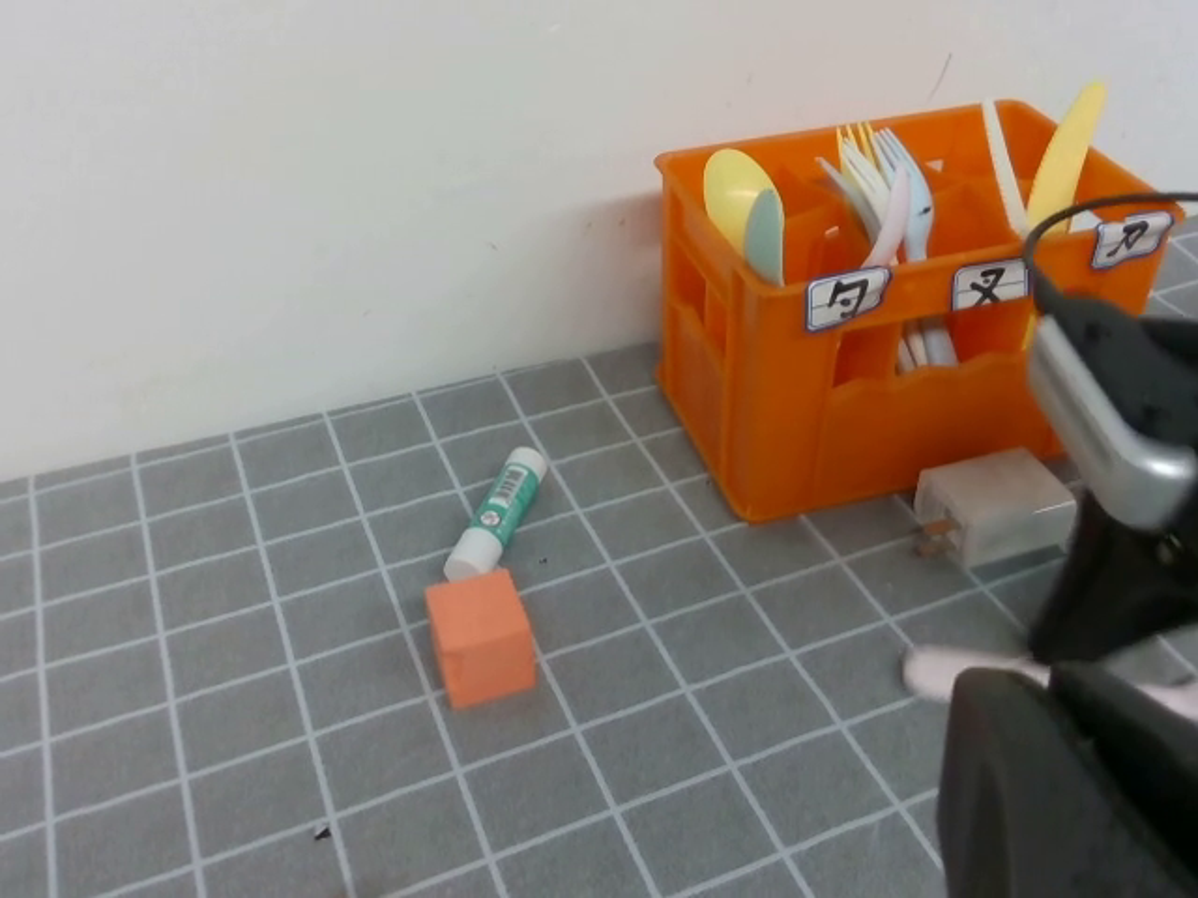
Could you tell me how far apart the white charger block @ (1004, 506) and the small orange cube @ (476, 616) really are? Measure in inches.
9.6 in
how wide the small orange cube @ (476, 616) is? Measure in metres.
0.039 m
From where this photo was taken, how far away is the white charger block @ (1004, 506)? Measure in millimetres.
515 mm
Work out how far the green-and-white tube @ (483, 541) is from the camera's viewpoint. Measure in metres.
0.523 m
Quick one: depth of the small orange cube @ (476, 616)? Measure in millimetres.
460 mm
